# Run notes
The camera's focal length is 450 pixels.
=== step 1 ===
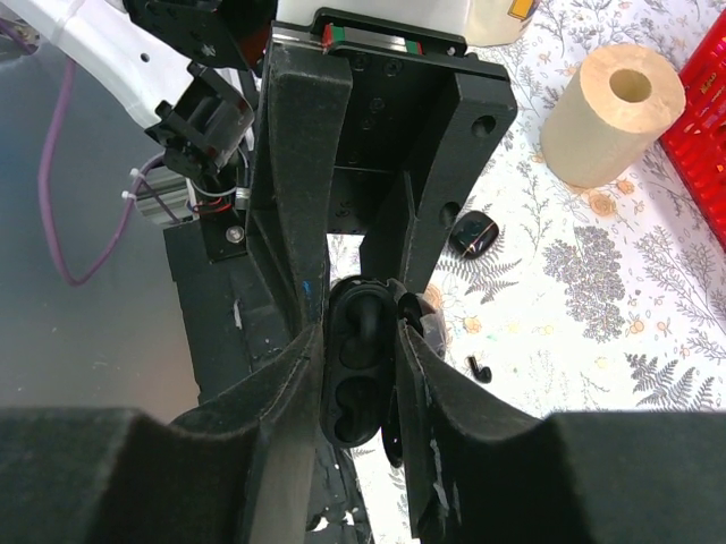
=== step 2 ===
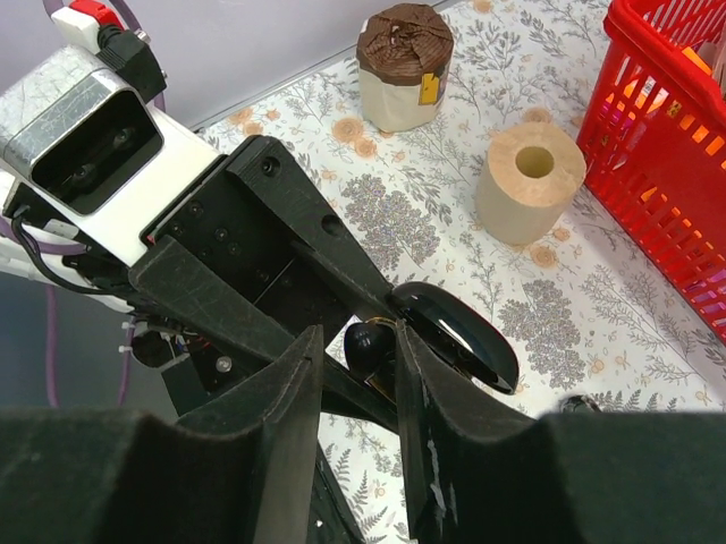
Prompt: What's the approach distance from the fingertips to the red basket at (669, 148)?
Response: about 27.4 centimetres

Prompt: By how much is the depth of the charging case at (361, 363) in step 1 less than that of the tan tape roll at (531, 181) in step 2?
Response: 31.0 centimetres

